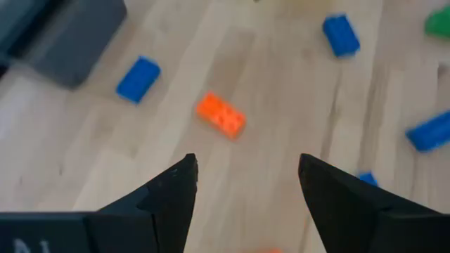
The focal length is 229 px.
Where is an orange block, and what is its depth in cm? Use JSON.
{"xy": [219, 116], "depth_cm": 30.1}
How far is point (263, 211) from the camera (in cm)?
28.0
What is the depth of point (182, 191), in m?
0.08
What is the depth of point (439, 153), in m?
0.30
